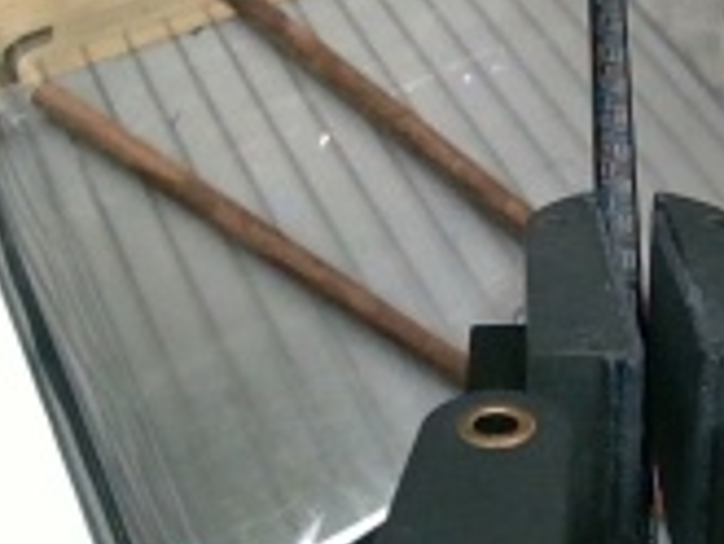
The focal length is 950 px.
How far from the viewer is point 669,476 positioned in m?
0.084

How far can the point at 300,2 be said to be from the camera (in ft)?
0.804

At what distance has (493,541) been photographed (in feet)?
0.200

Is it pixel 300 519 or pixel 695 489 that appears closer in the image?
pixel 695 489

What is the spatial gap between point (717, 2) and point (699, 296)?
0.147 meters

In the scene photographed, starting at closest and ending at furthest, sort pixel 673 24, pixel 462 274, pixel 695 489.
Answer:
pixel 695 489 < pixel 462 274 < pixel 673 24

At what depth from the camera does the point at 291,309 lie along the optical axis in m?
0.199

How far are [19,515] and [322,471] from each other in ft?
0.175

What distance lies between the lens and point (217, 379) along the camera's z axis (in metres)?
0.193

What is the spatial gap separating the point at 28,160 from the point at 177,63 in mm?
40

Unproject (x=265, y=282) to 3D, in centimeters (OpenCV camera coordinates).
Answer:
(-1.9, 0.2, 20.3)

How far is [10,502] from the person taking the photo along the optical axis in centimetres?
18.7

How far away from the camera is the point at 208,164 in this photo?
0.721ft

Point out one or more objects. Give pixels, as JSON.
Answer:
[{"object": "black chopstick", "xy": [612, 19]}]

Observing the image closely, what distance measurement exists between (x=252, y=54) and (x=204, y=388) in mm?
87

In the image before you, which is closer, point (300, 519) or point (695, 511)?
point (695, 511)

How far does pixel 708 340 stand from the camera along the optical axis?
78mm

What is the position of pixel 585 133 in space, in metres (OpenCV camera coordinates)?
(0.053, -0.032, 0.216)
